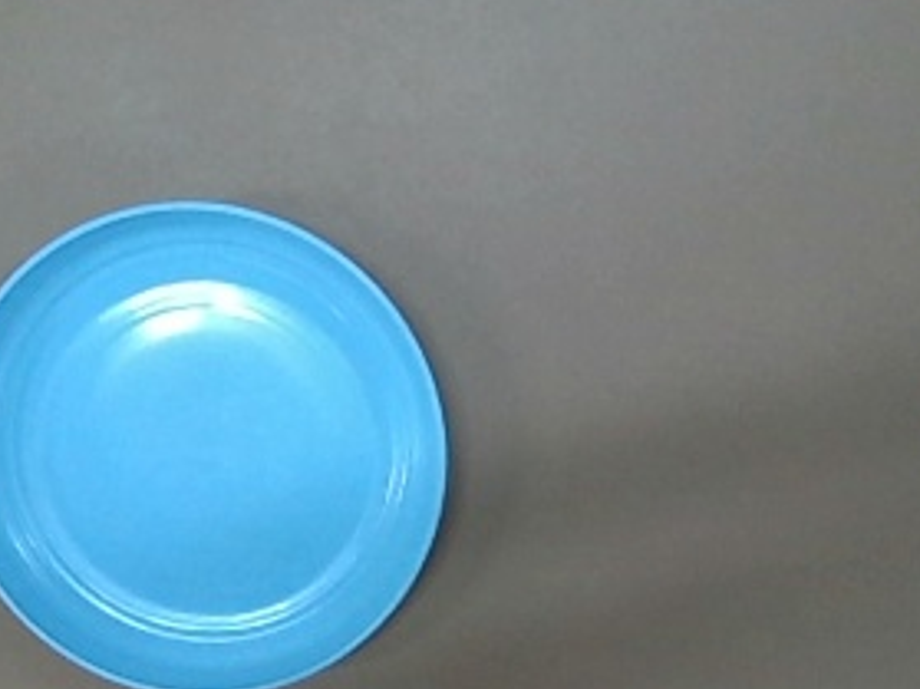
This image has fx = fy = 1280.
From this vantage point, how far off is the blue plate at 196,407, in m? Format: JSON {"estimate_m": 0.517}
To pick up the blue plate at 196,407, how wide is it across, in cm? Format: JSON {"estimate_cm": 19.8}
